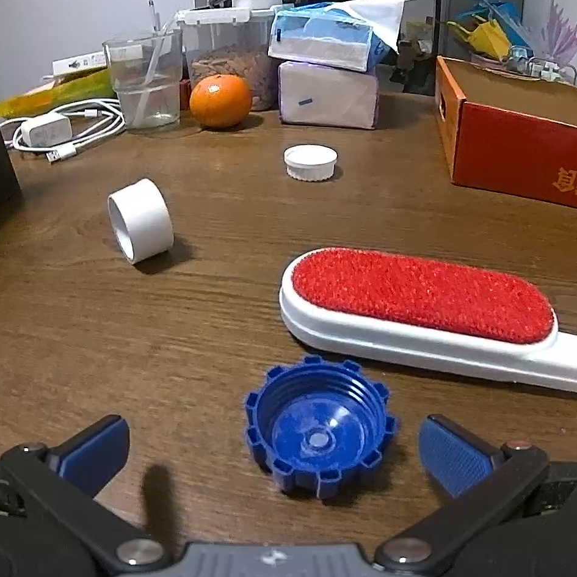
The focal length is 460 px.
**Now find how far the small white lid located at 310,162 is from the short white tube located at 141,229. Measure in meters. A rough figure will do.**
0.15 m

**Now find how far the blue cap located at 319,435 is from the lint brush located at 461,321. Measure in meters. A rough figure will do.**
0.07 m

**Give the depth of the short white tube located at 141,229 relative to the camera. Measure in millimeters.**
Depth: 239 mm.

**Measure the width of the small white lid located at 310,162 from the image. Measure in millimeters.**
Just about 40 mm.

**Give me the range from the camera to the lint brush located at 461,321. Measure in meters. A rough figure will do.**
Somewhere near 0.18 m.

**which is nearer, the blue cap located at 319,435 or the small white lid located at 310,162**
The blue cap, by the look of it.

